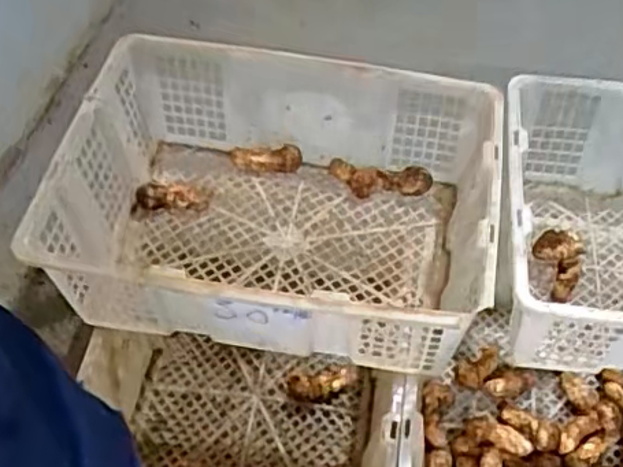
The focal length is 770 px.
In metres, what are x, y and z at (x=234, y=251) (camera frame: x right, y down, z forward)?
(-0.094, 0.022, 0.963)

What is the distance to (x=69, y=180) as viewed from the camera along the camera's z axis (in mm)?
854

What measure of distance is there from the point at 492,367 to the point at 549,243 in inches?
8.22

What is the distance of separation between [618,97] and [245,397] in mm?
615

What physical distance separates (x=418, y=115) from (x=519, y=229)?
232mm

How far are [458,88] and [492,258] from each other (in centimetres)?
25.4

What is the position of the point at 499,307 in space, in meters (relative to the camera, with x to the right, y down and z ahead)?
(0.272, 0.107, 1.089)

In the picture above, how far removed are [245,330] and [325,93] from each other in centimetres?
31.3

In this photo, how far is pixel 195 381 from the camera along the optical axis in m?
1.045

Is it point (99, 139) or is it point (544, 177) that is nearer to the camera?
point (99, 139)

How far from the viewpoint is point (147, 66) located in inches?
38.55

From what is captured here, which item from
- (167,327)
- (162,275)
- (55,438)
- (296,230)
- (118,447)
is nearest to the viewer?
(55,438)

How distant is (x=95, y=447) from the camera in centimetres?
34.8

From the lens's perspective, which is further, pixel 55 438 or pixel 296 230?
pixel 296 230

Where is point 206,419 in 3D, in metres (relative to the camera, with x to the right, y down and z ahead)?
(-0.135, 0.241, 1.007)

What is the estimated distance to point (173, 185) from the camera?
3.309 feet

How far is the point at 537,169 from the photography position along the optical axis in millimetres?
1022

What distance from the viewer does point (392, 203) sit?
100.8 centimetres

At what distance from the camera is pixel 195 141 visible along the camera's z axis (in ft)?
3.465

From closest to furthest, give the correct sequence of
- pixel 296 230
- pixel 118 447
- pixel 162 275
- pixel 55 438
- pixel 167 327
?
pixel 55 438
pixel 118 447
pixel 162 275
pixel 167 327
pixel 296 230

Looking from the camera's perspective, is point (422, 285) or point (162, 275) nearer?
point (162, 275)

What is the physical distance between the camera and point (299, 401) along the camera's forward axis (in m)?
1.019

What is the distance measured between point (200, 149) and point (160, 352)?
0.284m
